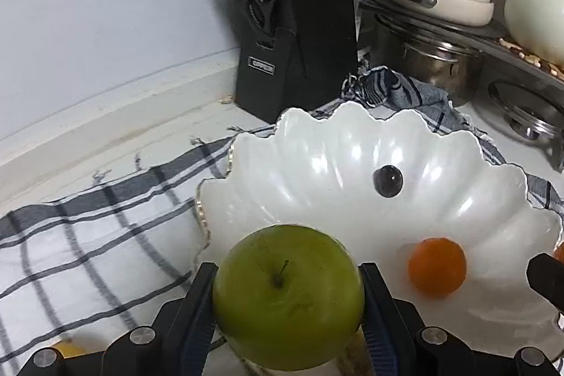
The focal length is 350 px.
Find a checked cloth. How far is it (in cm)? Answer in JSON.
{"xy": [66, 238], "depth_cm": 26.3}
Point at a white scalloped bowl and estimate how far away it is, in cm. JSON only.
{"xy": [318, 160], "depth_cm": 31.6}
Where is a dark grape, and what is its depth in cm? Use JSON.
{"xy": [389, 179], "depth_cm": 31.2}
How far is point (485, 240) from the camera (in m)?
0.275
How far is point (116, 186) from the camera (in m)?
0.314
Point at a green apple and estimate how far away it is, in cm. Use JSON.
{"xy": [289, 296], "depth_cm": 8.7}
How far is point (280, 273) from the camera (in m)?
0.091
